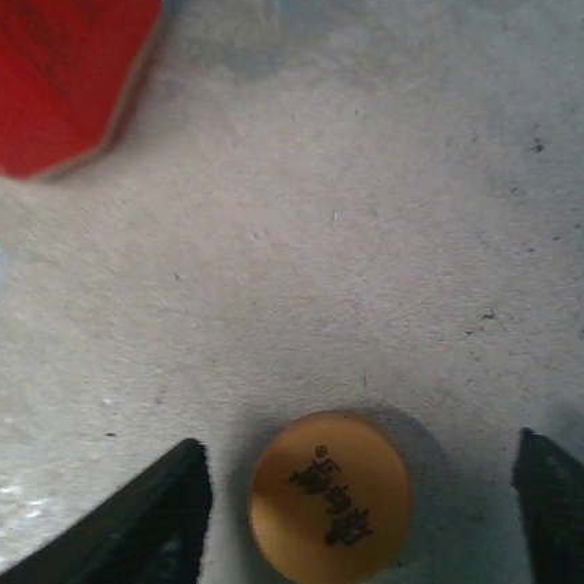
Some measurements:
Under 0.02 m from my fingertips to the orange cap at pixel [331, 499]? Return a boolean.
True
